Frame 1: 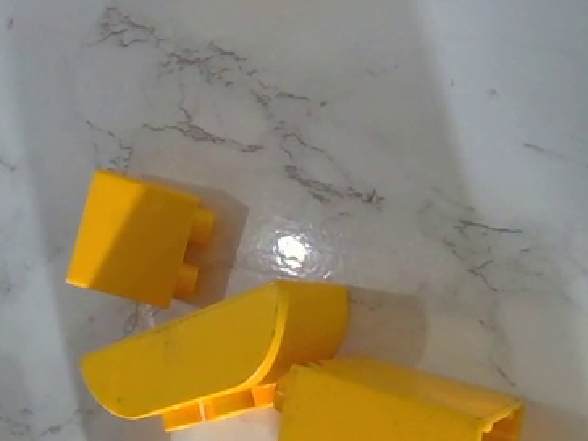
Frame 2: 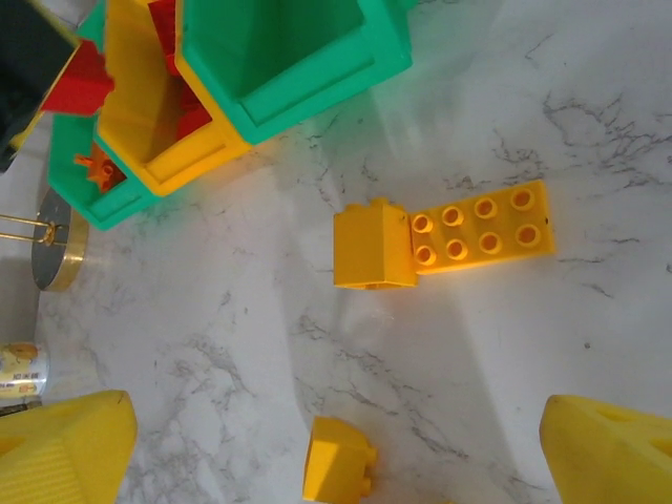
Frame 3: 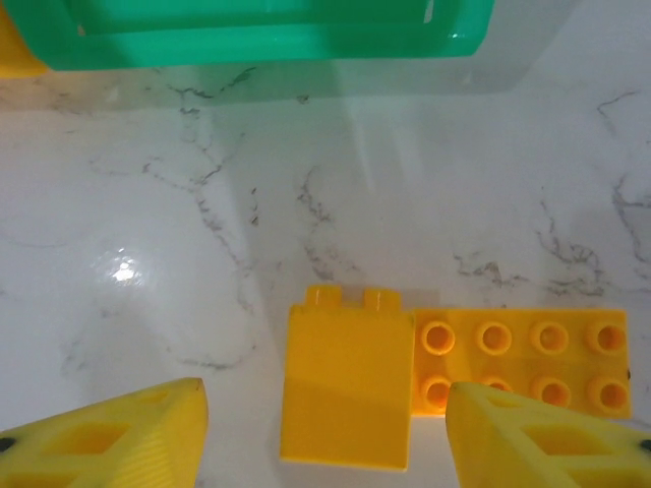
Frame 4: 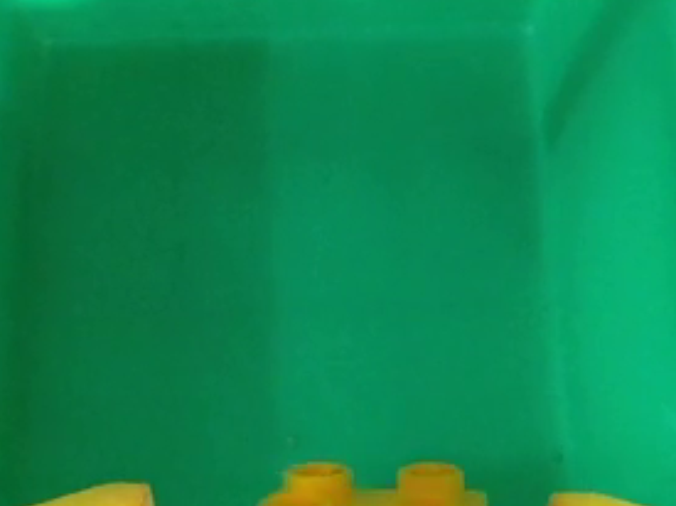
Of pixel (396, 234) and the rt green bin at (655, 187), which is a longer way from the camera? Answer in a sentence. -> Pixel (396, 234) is farther.
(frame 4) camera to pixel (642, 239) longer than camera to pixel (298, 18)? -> no
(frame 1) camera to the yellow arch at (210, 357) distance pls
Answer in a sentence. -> Its depth is about 13.7 cm.
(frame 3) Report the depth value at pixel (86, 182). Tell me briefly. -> 13.8 cm or so.
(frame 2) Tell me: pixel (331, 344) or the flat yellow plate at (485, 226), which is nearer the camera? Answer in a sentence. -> It's the flat yellow plate at (485, 226).
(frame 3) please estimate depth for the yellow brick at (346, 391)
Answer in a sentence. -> Its depth is about 9.8 cm.
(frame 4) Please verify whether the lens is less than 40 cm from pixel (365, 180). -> yes
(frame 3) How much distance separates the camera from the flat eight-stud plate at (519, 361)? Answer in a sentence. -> It's roughly 11.6 cm from the lens.
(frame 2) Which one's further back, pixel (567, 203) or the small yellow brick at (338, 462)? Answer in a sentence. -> I'd go with the small yellow brick at (338, 462).
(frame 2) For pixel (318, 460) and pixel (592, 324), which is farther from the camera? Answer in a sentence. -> That's pixel (318, 460).
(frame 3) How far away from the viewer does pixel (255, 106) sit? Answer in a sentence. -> It's about 13.7 cm away.
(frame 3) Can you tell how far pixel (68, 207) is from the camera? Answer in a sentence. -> It's 13.8 cm away.
